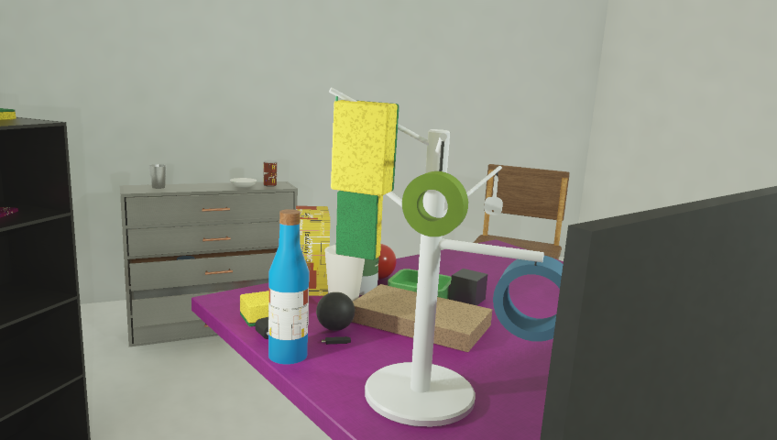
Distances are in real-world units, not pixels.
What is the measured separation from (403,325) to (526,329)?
0.992ft

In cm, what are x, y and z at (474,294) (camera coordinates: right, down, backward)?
(16.8, 14.6, -114.7)

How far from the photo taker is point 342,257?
3.512ft

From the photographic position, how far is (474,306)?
1.070m

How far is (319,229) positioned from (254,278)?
175.8 centimetres

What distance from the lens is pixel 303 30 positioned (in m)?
3.288

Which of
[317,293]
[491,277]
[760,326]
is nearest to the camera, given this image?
[760,326]

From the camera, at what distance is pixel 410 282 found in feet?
4.141

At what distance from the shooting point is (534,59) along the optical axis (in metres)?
3.975

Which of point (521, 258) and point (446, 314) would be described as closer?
point (521, 258)

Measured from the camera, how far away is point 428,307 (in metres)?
0.773

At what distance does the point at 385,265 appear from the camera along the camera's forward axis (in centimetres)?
124.6

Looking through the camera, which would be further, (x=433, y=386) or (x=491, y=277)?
(x=491, y=277)

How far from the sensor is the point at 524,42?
3.911 m

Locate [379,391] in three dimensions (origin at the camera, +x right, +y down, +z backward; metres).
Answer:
(-0.012, 0.235, -0.799)

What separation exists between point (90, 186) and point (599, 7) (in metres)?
3.465

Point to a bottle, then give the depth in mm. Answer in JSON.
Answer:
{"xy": [289, 294], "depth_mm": 862}

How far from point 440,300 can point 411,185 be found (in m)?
0.549
